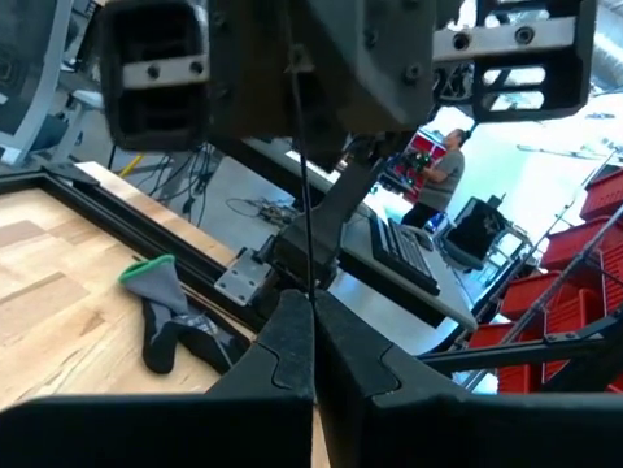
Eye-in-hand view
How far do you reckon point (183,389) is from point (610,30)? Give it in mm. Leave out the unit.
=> 4273
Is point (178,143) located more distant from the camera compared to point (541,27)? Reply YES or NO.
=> YES
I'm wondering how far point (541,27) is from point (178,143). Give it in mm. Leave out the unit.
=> 142
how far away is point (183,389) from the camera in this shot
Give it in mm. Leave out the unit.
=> 397
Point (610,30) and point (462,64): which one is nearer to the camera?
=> point (462,64)
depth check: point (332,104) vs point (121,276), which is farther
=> point (121,276)
